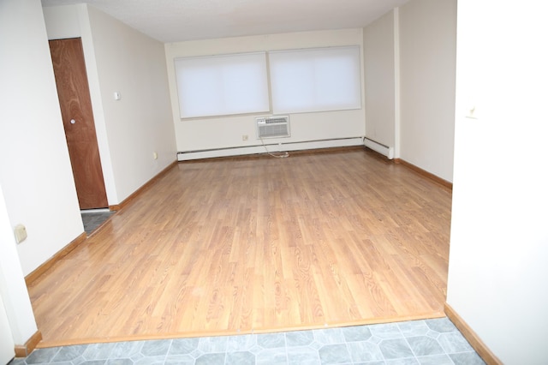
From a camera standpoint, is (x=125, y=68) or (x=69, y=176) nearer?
(x=69, y=176)

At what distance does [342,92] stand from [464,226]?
19.9 ft

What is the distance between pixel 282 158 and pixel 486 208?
220 inches

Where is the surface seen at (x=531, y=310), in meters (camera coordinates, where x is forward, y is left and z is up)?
(1.44, -0.95, -0.47)

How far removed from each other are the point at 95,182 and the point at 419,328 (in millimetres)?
3852

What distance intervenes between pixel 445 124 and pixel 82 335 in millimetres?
4103

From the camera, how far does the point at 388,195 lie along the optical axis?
4.42 meters

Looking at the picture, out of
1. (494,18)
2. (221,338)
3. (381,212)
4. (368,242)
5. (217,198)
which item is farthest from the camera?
(217,198)

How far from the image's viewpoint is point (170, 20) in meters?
5.20

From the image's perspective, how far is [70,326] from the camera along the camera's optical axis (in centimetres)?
225

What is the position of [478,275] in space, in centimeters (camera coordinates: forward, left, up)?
(180, -94, -43)

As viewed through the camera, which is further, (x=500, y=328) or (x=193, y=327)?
(x=193, y=327)

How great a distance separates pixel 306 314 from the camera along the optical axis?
2213 mm

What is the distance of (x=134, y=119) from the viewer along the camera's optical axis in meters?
5.33

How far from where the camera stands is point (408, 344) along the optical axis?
75.0 inches

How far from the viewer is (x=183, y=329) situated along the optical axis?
2145 mm

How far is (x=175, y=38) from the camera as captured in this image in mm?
6840

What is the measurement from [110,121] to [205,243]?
213 cm

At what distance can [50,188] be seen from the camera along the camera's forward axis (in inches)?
126

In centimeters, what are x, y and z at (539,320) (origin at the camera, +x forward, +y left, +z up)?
(140, -96, -50)

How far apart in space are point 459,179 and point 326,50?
6.03 metres

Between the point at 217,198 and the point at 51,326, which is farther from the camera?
the point at 217,198

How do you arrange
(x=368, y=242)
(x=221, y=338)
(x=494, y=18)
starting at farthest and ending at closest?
(x=368, y=242), (x=221, y=338), (x=494, y=18)
